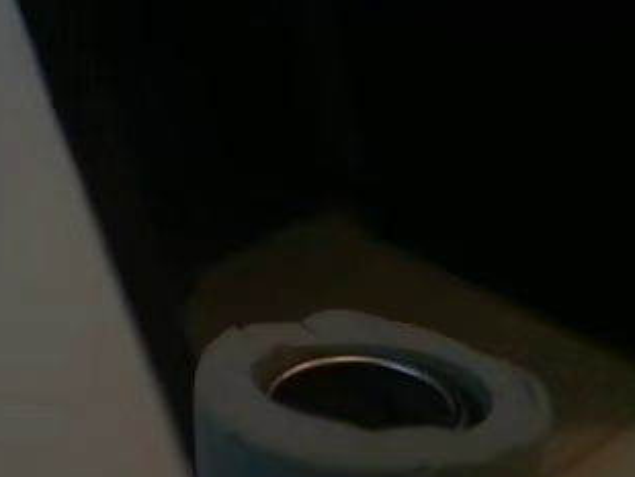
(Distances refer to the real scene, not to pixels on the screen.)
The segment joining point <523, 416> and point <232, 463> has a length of 2.4 cm.
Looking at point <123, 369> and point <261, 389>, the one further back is point <123, 369>.
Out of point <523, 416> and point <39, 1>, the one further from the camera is point <39, 1>.
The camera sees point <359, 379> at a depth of 7.5 cm.
